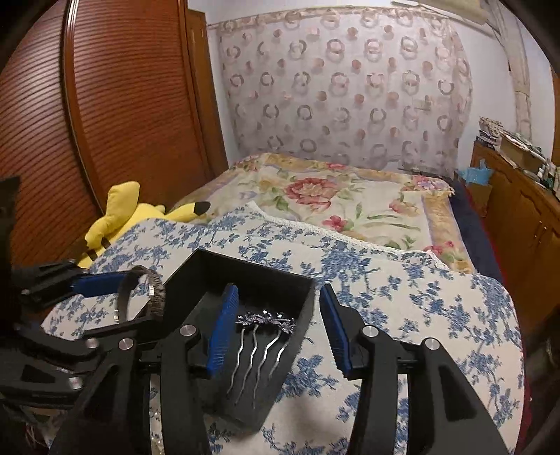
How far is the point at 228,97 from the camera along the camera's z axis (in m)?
1.800

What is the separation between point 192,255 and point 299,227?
0.573 metres

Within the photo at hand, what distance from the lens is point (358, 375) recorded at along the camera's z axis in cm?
6.2

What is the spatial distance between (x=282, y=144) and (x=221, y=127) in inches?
25.74

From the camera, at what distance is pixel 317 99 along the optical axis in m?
1.578

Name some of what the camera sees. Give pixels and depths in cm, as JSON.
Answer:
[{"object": "silver hair comb", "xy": [266, 320], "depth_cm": 19.1}, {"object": "yellow plush toy", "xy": [129, 209], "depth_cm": 54.3}, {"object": "blue-flowered cloth", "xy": [402, 301], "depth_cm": 19.9}, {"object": "flowered bed", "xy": [333, 196], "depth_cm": 95.9}]

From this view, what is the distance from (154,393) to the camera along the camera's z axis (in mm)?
139

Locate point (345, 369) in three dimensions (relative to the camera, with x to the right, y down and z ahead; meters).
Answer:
(0.024, 0.047, 0.064)

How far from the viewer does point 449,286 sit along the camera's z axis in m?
0.197

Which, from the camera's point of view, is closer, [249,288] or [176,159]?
[249,288]

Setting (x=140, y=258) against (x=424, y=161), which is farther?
(x=424, y=161)

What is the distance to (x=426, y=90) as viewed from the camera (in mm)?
1143

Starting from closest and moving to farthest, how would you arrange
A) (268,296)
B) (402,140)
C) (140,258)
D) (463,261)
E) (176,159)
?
1. (268,296)
2. (140,258)
3. (463,261)
4. (176,159)
5. (402,140)

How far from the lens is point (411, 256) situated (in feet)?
1.826

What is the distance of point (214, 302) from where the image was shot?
8.82 inches

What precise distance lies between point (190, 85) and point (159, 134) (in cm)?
36.4

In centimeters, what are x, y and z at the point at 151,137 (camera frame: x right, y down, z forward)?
(-60.3, -46.7, 80.8)

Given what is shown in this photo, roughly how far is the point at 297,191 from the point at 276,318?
0.890 m
